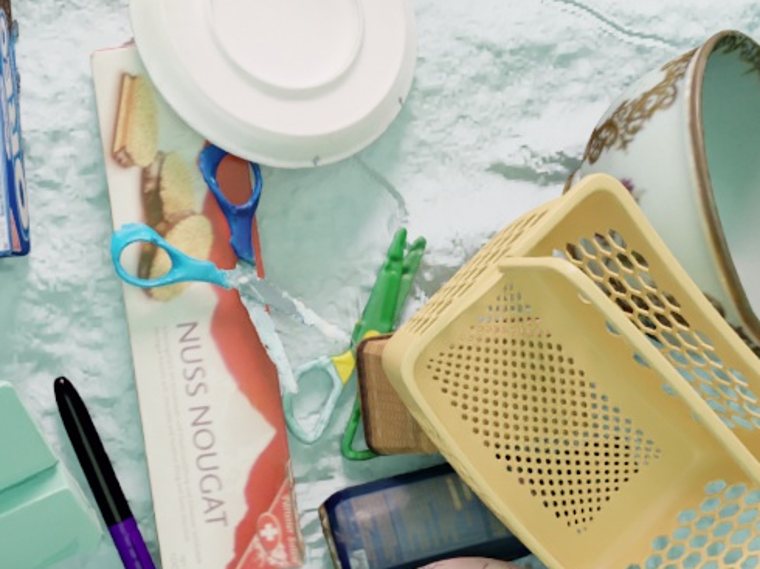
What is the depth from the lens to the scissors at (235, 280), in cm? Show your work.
Opposite edges: (116, 228), (350, 379)
Physical span parallel to the image plane: about 13.6 cm
Span in the image = sqrt((350 - 116)^2 + (379 - 228)^2) = 278 px
Focal length: about 1420 px
Distance = focal length * physical span / span in the image = 1420 * 13.6 / 278 = 69.5 cm
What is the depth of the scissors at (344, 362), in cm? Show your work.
Opposite edges: (403, 227), (347, 460)
Physical span parallel to the image plane: about 12.5 cm
Span in the image = sqrt((403 - 347)^2 + (460 - 227)^2) = 240 px
Distance = focal length * physical span / span in the image = 1420 * 12.5 / 240 = 74.0 cm
